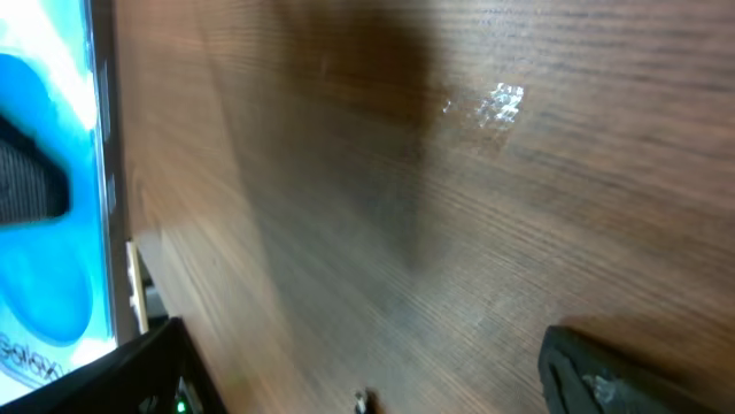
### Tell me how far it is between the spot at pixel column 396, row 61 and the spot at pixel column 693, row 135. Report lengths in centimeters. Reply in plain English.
Going straight from the spot at pixel column 396, row 61 to the spot at pixel column 693, row 135 covers 8.1 centimeters.

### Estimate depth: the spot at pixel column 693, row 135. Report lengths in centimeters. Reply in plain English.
The spot at pixel column 693, row 135 is at a depth of 6.8 centimeters.

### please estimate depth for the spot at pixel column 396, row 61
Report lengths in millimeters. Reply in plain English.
The spot at pixel column 396, row 61 lies at roughly 122 millimeters from the camera.

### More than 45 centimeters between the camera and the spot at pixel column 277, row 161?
no

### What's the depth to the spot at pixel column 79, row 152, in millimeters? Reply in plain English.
The spot at pixel column 79, row 152 has a depth from the camera of 107 millimeters.

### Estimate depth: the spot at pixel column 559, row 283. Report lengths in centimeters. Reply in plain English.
Relative to the camera, the spot at pixel column 559, row 283 sits at a depth of 9.1 centimeters.

